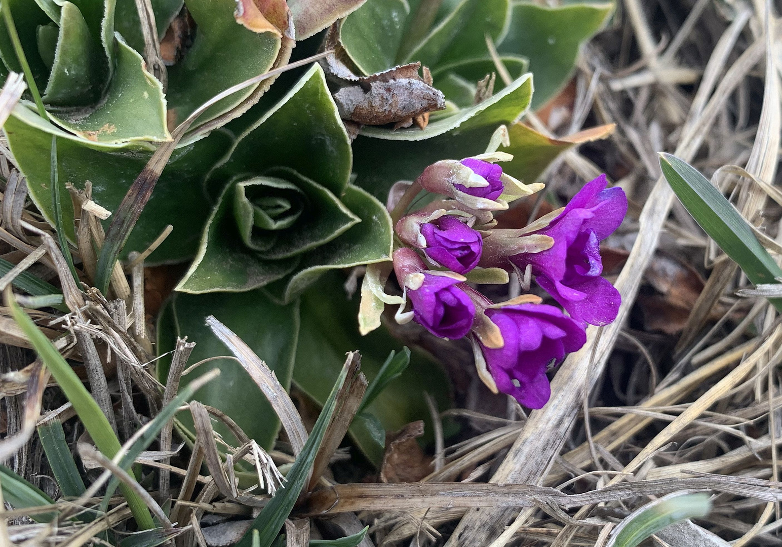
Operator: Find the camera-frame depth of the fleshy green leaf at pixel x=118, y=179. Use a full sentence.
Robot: Relative to the camera, the fleshy green leaf at pixel x=118, y=179 sits at a depth of 136 mm.
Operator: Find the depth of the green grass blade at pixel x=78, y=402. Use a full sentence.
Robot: Relative to the camera, the green grass blade at pixel x=78, y=402 sits at a depth of 112 mm.
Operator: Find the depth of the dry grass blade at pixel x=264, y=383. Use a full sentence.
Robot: Relative to the camera, the dry grass blade at pixel x=264, y=383 sits at a depth of 131 mm.
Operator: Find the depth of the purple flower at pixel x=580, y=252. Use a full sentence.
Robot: Relative to the camera, the purple flower at pixel x=580, y=252 sits at a depth of 123 mm.
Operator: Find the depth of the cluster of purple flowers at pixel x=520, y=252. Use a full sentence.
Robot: Relative to the camera, the cluster of purple flowers at pixel x=520, y=252 sits at a depth of 127 mm.
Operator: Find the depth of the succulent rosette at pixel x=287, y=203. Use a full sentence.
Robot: Relative to the camera, the succulent rosette at pixel x=287, y=203 sits at a depth of 142 mm.
